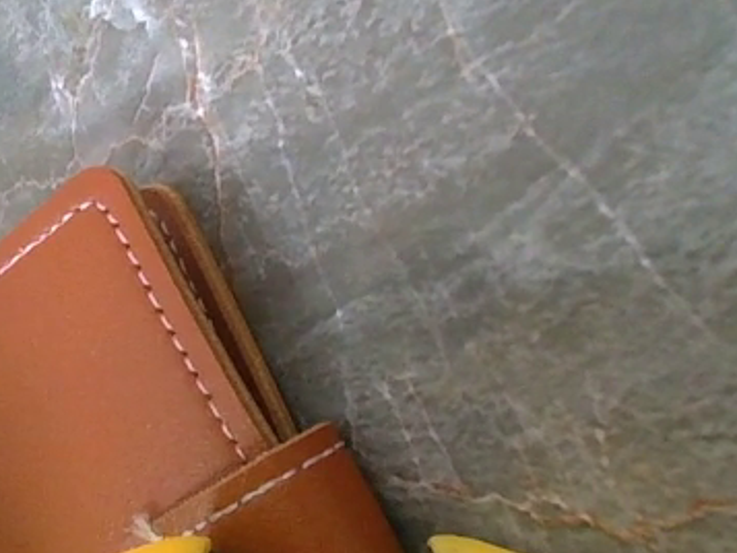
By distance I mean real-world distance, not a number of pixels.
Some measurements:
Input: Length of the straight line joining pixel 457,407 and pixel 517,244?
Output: 2.0 centimeters
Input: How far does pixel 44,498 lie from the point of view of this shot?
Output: 10.4 centimeters
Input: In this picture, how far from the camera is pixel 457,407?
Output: 8.6 centimeters
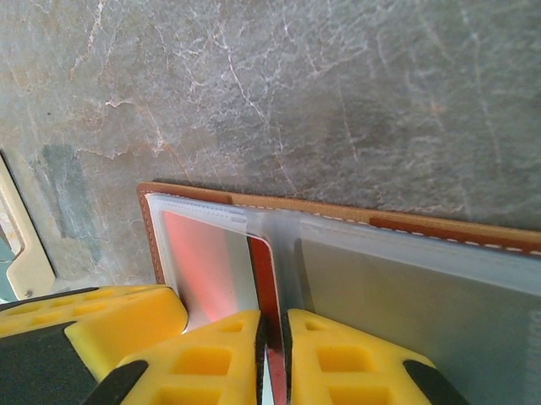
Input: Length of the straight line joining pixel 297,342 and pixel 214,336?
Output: 1.8 centimeters
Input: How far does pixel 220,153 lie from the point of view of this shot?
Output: 10.0 centimeters
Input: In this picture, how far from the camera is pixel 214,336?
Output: 7.3 centimeters
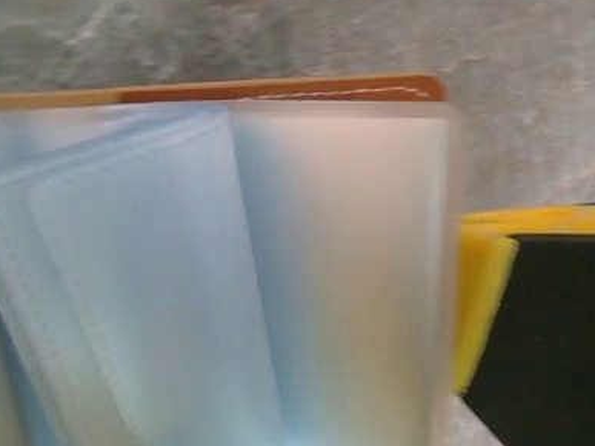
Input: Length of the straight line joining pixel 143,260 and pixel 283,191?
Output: 2.4 centimeters
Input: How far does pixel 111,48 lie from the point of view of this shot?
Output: 10.1 centimeters
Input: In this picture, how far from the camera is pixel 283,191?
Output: 9.6 centimeters
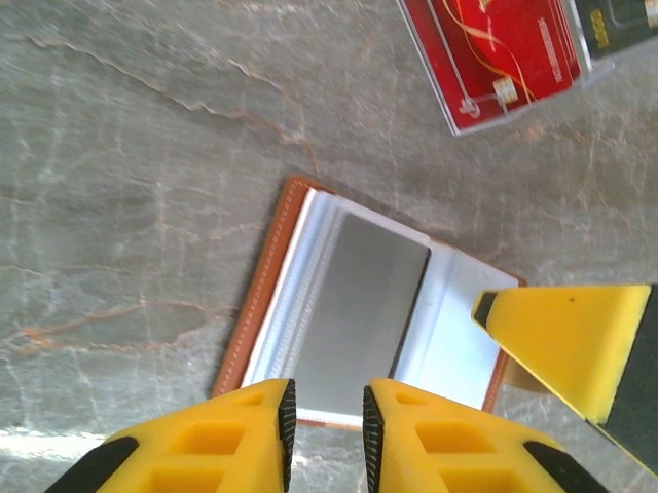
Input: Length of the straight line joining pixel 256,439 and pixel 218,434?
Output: 1.1 centimeters
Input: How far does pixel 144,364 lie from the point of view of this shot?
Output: 15.5 centimeters
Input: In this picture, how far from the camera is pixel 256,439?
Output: 6.4 centimeters
